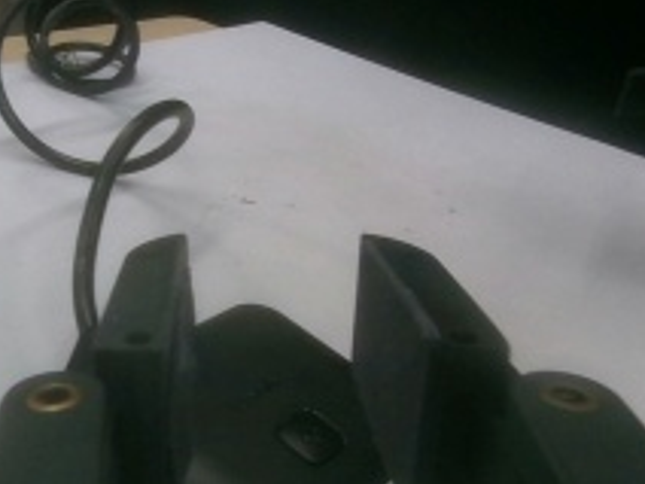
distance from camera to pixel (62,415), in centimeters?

6.2

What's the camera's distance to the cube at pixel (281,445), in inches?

5.4

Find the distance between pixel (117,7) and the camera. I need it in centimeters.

38.4

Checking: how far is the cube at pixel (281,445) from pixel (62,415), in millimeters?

81

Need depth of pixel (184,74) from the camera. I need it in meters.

0.484

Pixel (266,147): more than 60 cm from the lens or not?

no

